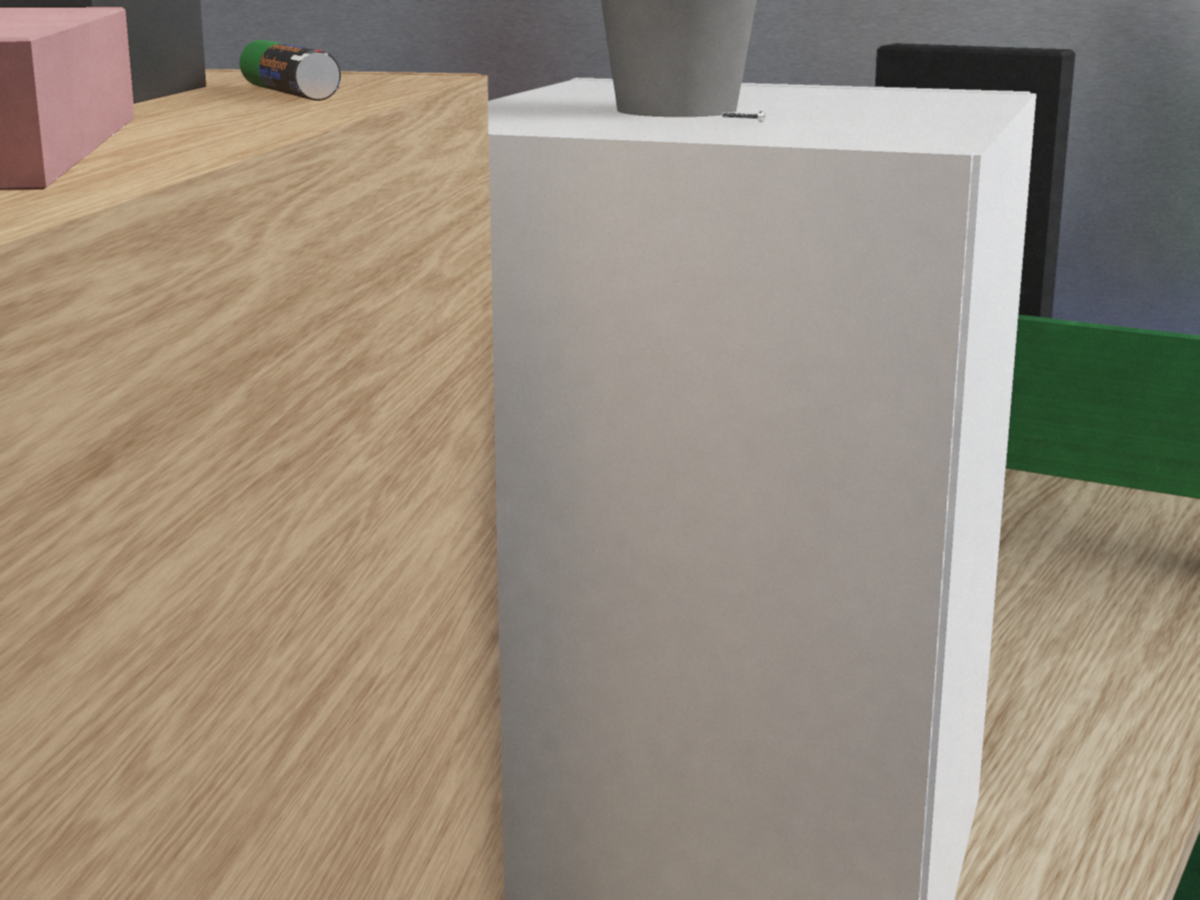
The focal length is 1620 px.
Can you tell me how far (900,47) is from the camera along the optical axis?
1.821 m

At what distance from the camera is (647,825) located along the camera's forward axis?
84.6 cm

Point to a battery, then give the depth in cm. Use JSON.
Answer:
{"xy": [290, 69], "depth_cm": 59.2}

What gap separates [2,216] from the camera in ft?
1.177

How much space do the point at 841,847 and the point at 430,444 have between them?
0.324 m

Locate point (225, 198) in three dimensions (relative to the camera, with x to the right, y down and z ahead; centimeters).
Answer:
(-10.1, -6.8, 43.5)

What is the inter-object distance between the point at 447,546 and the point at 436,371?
0.258 ft

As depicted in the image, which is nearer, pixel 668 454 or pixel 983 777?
pixel 668 454

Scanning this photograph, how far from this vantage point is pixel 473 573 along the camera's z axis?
725 millimetres

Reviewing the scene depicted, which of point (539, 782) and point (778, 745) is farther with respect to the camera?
point (539, 782)

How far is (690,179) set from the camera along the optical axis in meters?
0.737

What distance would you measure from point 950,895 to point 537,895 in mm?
251

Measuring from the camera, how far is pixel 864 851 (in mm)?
809

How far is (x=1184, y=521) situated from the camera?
63.28 inches

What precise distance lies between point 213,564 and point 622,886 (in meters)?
0.483

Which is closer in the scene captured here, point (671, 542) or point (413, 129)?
point (413, 129)

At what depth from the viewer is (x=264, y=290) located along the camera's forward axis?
0.465 metres

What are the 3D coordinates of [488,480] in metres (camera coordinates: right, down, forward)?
(-0.051, 0.014, 0.743)
